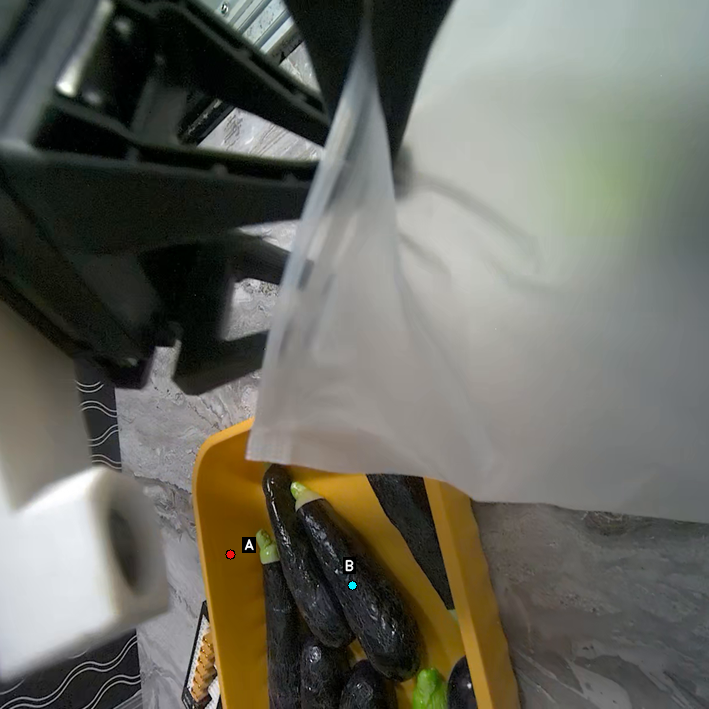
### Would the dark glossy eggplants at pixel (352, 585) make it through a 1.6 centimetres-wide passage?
No

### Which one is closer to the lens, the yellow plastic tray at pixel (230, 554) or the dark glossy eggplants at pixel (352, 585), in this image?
dark glossy eggplants

